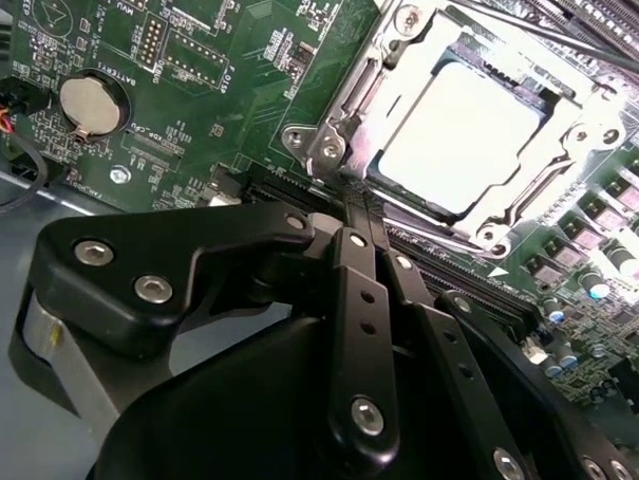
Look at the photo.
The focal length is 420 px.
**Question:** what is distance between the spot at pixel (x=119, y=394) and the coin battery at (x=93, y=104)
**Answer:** approximately 11.2 centimeters

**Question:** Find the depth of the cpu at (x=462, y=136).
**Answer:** approximately 13.7 centimeters

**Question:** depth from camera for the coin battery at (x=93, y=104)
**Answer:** approximately 14.0 centimeters

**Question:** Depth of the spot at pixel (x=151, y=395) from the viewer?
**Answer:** approximately 6.0 centimeters

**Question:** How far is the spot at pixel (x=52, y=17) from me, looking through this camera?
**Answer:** approximately 13.2 centimeters

